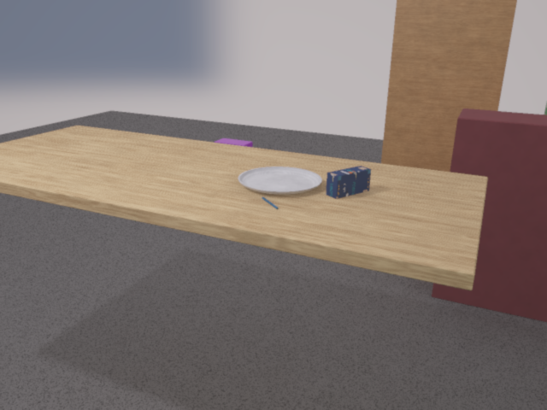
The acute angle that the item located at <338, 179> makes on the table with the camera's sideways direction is 36°.
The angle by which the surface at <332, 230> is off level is 0°.
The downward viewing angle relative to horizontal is 20°.
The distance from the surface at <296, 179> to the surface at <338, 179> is 155 mm.
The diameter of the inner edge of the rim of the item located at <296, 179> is 188 mm.
